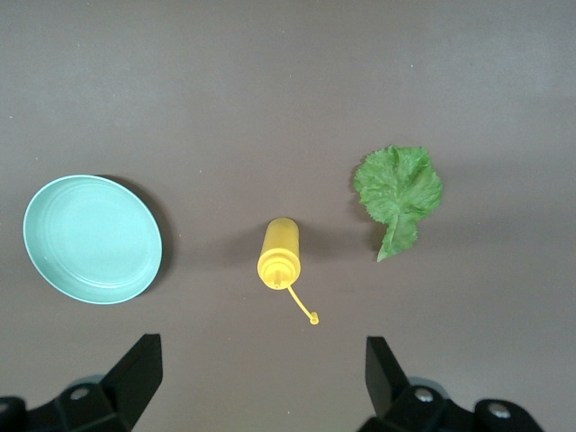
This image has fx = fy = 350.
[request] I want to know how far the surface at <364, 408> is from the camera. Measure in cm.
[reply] about 60.4 cm
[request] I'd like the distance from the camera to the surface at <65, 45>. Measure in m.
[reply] about 0.449 m
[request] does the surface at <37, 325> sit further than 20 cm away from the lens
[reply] yes
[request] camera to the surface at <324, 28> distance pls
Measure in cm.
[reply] about 43.8 cm
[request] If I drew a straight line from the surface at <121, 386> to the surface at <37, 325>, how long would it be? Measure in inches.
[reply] about 23.3 in
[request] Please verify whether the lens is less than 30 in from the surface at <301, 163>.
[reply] yes
